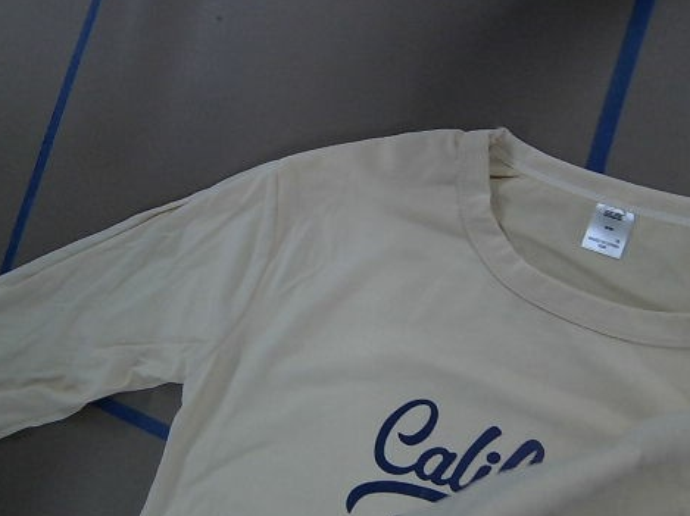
Question: Camera distance of the surface at (136,28) (centimetres)? Reply in plain English.
Answer: Roughly 51.2 cm from the viewpoint.

Question: Tell me the distance between the camera and the surface at (575,55). (in centimetres) Reply in plain English.
Answer: About 39.1 cm.

Question: How far is the surface at (287,282) from me, looking through this camera (centimetres)? Reply in plain English.
Answer: The camera is 43.6 cm from the surface at (287,282).

Question: How far does the camera sit from the surface at (80,2) (centimetres)? Reply in plain English.
Answer: The camera is 53.6 cm from the surface at (80,2).

Question: How far away does the surface at (567,327) sit from the point where this was shot (centimetres)? Reply in plain English.
Answer: Roughly 37.2 cm from the viewpoint.

Question: is the camera less than 70 cm away from the surface at (183,305)
Answer: yes

Question: What's the distance from my viewpoint to the surface at (27,212) (centimetres)? Reply in plain English.
Answer: 52.5 cm, roughly.

